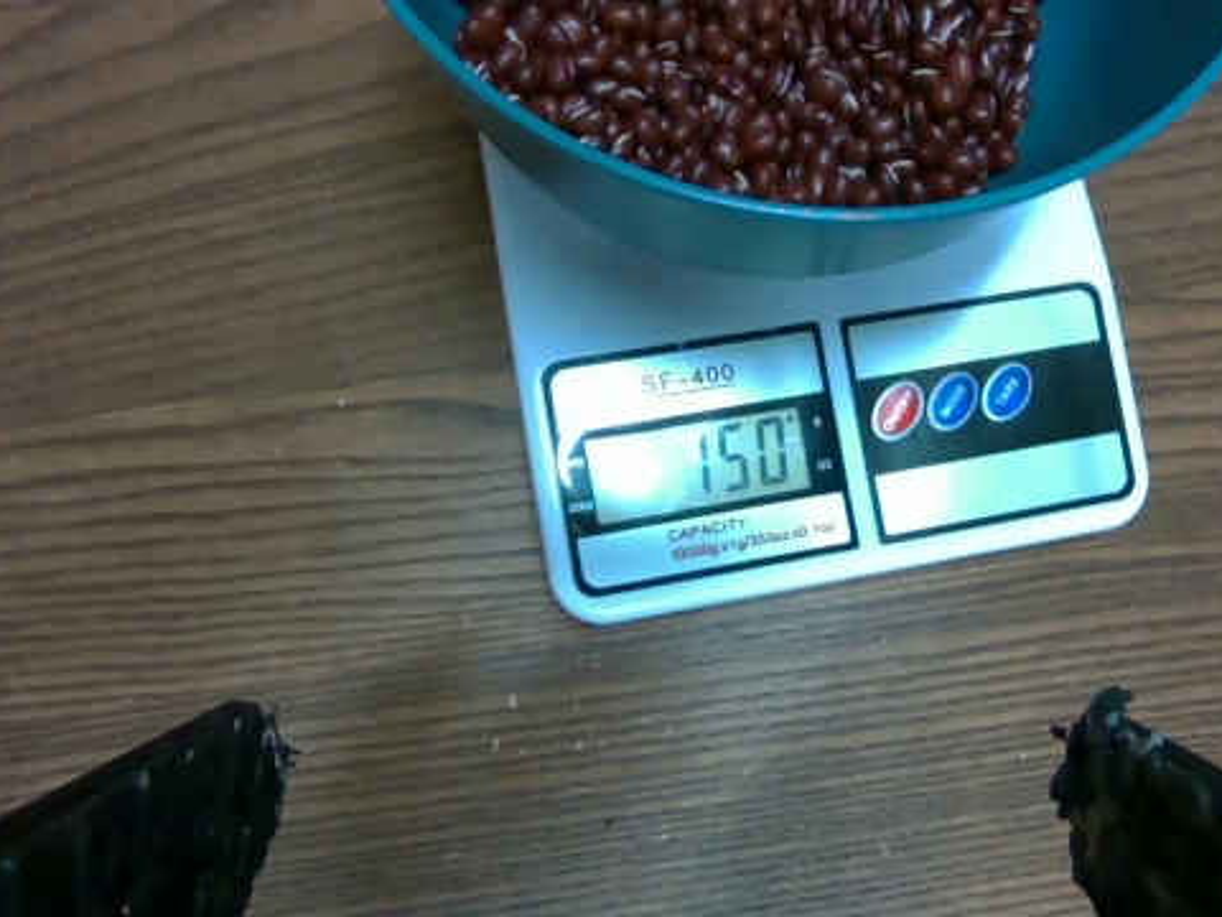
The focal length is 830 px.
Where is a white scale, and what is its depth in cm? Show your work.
Location: (798, 434)
Endpoints: (520, 388), (1110, 290)
Span in the image = √((1110 - 520)² + (388 - 290)²) = 598 px
True span ≈ 15.1 cm
Distance = focal length × true span / span in the image = 830 × 15.1 / 598 = 21.0 cm
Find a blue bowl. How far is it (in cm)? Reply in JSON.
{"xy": [1131, 59], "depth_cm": 15.8}
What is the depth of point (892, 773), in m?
0.20
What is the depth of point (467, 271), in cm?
22.1
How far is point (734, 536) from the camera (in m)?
0.20
